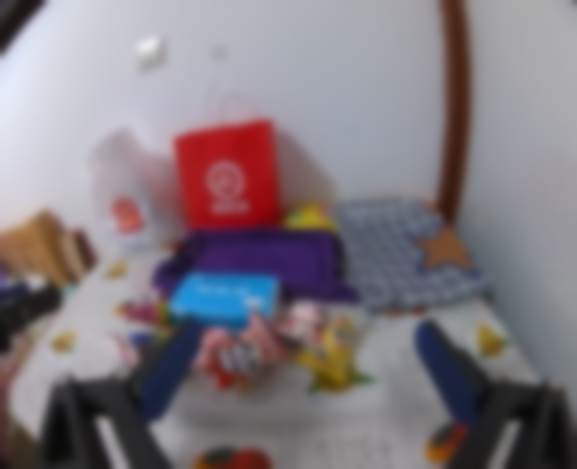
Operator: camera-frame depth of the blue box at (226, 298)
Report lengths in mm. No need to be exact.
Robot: 334
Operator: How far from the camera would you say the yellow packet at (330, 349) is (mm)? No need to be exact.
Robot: 272
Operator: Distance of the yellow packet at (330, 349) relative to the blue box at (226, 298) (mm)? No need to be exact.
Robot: 156
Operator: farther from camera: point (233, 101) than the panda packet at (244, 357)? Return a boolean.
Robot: true
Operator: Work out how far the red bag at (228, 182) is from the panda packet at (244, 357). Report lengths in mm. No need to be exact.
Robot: 398
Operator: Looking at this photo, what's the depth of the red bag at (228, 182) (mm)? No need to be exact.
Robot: 545
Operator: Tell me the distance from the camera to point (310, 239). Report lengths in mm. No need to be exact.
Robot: 557
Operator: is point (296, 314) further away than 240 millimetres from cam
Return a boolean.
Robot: true
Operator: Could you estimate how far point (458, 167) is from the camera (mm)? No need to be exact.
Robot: 547
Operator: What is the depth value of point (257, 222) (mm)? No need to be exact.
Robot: 585
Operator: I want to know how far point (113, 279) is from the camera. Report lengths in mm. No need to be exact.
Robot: 480
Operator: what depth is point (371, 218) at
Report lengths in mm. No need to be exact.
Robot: 572
